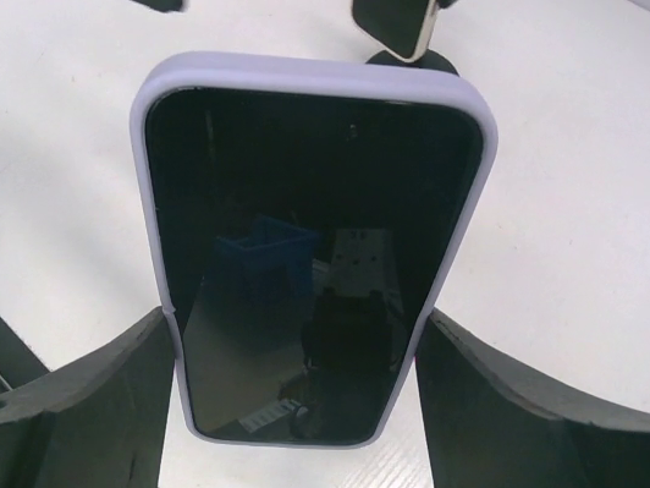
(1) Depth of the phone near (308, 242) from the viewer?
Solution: Maybe 0.116 m.
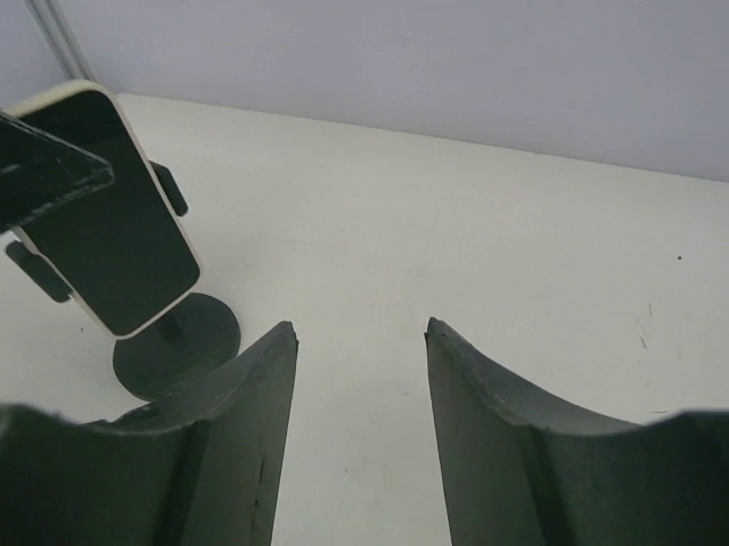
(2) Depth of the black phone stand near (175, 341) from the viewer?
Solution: Maybe 0.388 m.
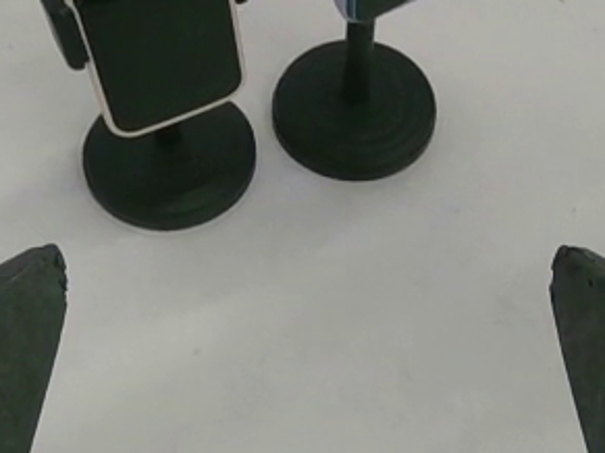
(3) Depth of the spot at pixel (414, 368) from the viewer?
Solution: Maybe 0.473 m.
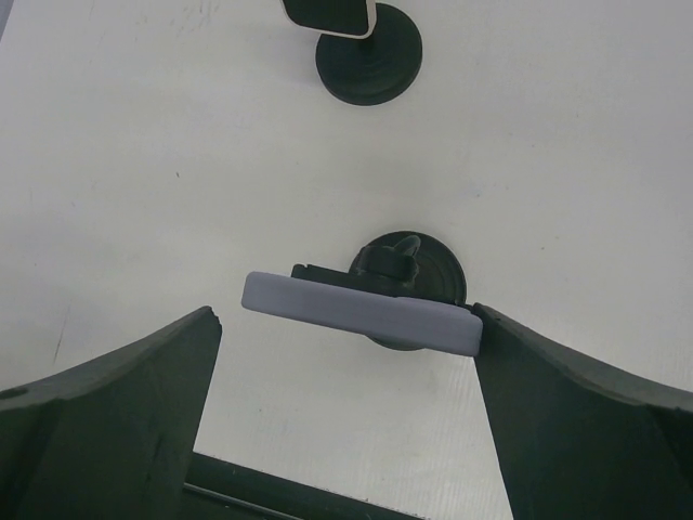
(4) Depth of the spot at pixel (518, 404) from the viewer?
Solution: Maybe 0.108 m.
